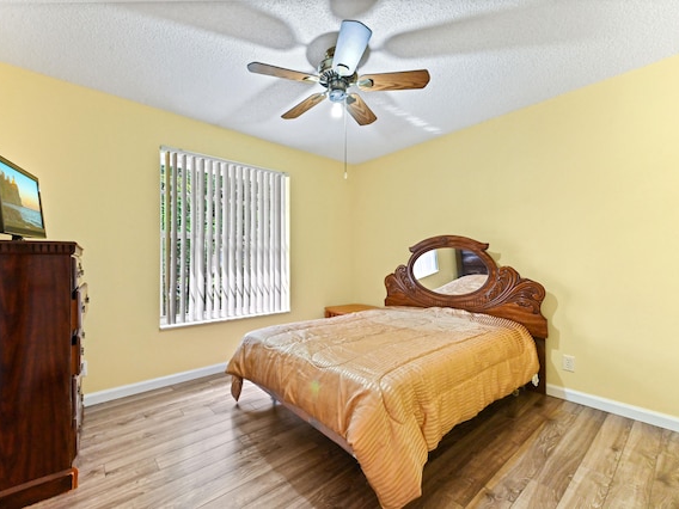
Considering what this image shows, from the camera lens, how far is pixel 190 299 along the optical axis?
291 centimetres

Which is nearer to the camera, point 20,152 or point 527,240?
point 20,152

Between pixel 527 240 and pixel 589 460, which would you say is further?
pixel 527 240

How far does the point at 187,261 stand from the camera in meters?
2.89

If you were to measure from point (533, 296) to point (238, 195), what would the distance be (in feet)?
9.87

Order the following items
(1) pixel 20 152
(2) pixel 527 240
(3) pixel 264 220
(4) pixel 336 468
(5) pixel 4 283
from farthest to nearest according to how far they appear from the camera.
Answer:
(3) pixel 264 220 > (2) pixel 527 240 > (1) pixel 20 152 > (4) pixel 336 468 > (5) pixel 4 283

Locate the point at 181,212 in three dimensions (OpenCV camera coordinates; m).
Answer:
(-1.54, -0.41, 2.84)

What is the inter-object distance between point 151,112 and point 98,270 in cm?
148

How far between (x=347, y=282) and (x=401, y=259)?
91 cm

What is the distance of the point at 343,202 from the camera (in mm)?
4373

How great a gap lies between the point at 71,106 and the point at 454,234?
3668 mm

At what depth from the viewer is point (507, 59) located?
2.16 m

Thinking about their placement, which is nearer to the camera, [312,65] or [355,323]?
[312,65]

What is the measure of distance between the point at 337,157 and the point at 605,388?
3.59 meters

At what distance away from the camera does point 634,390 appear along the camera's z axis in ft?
7.59

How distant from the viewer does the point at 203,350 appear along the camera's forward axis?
9.84 ft

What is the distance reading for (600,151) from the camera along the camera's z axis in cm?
248

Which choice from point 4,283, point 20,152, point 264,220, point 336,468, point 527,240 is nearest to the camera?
point 4,283

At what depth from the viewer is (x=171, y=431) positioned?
79.9 inches

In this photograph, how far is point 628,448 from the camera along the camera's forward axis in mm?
1938

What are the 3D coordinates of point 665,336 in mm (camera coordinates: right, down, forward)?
(2266, 572, 2203)

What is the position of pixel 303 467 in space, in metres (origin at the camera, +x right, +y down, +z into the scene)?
(-0.21, 1.21, 1.71)

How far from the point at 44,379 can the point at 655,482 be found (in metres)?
2.97
